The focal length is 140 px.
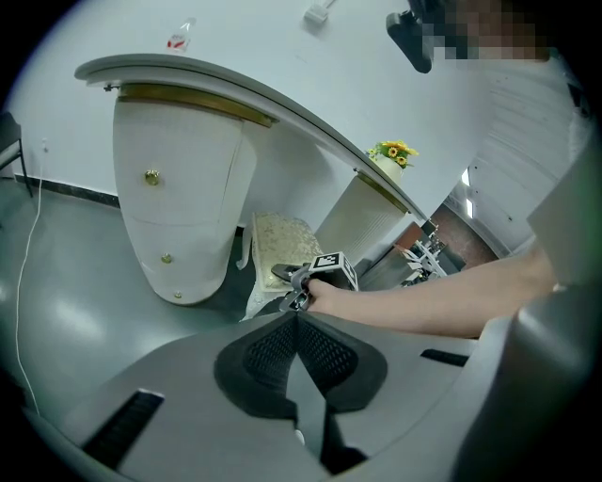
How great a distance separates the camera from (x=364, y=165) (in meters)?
0.271

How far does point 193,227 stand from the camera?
27.9 centimetres

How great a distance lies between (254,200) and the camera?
0.806 meters

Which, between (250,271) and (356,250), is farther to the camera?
(250,271)

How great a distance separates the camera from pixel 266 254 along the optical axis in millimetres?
431

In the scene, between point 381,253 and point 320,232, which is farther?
point 381,253

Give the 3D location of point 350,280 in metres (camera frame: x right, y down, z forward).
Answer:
(0.107, 0.081, 0.280)

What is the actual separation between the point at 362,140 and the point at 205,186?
0.839 metres

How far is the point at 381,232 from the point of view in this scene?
0.543 meters

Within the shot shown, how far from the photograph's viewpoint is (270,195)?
81.1cm

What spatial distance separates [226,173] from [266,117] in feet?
0.462

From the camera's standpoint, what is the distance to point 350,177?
839 mm

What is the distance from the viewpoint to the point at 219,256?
44.7cm

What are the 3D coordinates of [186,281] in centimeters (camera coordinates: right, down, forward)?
(-36.4, 13.0, 38.2)

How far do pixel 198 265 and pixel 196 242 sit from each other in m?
0.107

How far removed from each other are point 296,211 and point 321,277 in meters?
0.687

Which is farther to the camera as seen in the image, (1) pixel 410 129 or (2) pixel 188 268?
(1) pixel 410 129
